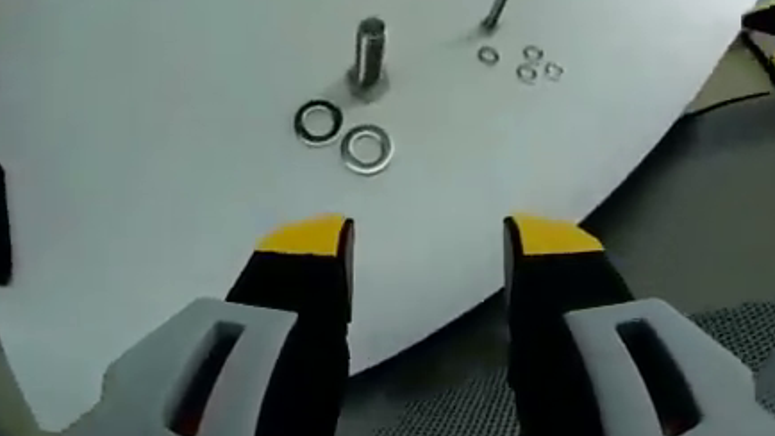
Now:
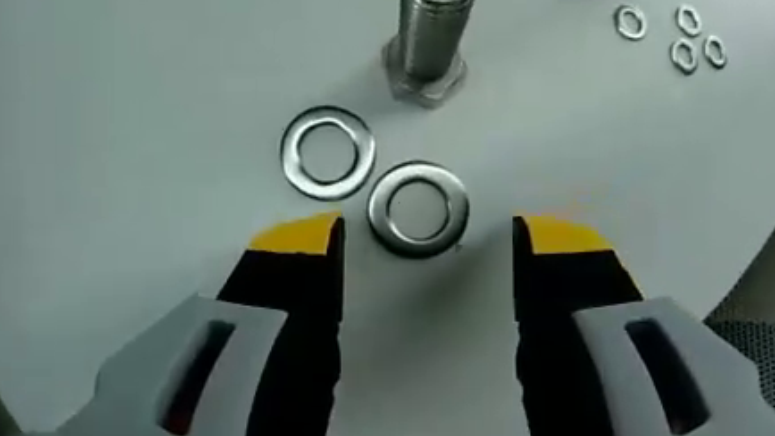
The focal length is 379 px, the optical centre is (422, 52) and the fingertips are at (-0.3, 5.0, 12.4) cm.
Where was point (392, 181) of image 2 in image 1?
[353, 137]
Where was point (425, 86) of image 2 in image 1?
[368, 88]
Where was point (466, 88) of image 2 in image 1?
[391, 90]
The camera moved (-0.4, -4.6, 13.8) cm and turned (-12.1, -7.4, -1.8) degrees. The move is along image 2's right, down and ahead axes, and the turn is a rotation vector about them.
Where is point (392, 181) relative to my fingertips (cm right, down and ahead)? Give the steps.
In image 1: (353, 137)
Lens distortion: small
Corrected for the turn = (353, 137) rotated by (12.1, 7.4, 1.8) degrees = (403, 53)
Parallax in y = 53 − 181 = -128 px
Pixels from centre = 53 − 52 = 1 px
Depth = (focal length × move down − pixels from centre × move ahead) / parallax = (379 × (-4.6) − 1 × 13.8) / (-128) = (-1743.4 − 13.8) / (-128) = -1757.2 / (-128) = 13.7 cm
Right of the camera ≈ -1.1 cm
Down from the camera ≈ 4.9 cm
From the fingertips = (right, down, depth) − fingertips = (-1.1, 4.9, 13.7) − (-0.3, 5.0, 12.4) = (-0.8, -0.1, 1.3) cm
Between the fingers? maybe
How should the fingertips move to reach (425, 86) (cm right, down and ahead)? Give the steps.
In image 1: (368, 88)
Lens distortion: small
Corrected for the turn = (368, 88) rotated by (12.1, 7.4, 1.8) degrees = (418, 7)
Parallax in y = 7 − 86 = -79 px
Pixels from centre = 7 − 52 = -45 px
Depth = (focal length × move down − pixels from centre × move ahead) / parallax = (379 × (-4.6) − (-45) × 13.8) / (-79) = (-1743.4 − (-621)) / (-79) = -1122.4 / (-79) = 14.2 cm
Right of the camera = (x − centre x) × depth / focal length = (425 − 422) × 14.2 / 379 = 0.1 cm
Down from the camera = (y − centre y) × depth / focal length = (86 − 52) × 14.2 / 379 = 1.3 cm
From the fingertips = (right, down, depth) − fingertips = (0.1, 1.3, 14.2) − (-0.3, 5.0, 12.4) = (0.4, -3.7, 1.8) cm
Between the fingers? no
